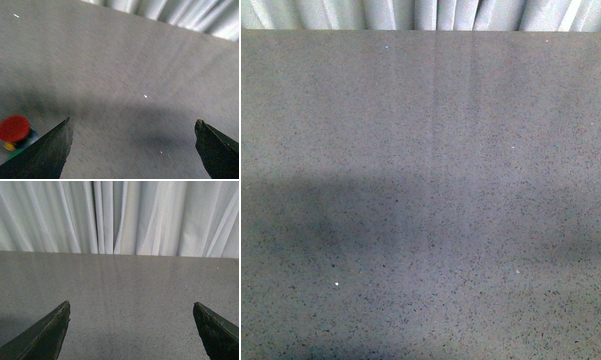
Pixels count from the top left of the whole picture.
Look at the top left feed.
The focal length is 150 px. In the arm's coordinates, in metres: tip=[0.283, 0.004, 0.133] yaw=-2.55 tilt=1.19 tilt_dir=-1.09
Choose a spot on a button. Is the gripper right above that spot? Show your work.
Button: pixel (14, 129)
Going straight down, the gripper lands at: (91, 171)
Gap right in the image: about -0.110 m
Gap up in the image: about 0.027 m
Image right, in the arm's axes = (cos(yaw), sin(yaw)) = (cos(-2.55), sin(-2.55)) = (-0.830, -0.558)
Image up, in the arm's axes = (-sin(yaw), cos(yaw)) = (0.558, -0.830)
Move = gap right * image right + gap up * image up = -0.110 * (-0.830, -0.558) + 0.027 * (0.558, -0.830) = (0.106, 0.039) m
Goal = tip + move = (0.283, 0.004) + (0.106, 0.039) = (0.389, 0.043) m
Length of the move = sqrt(0.106^2 + 0.039^2) = 0.113 m
Lined up (within 0.02 m)? 0.113 >= 0.02, so no
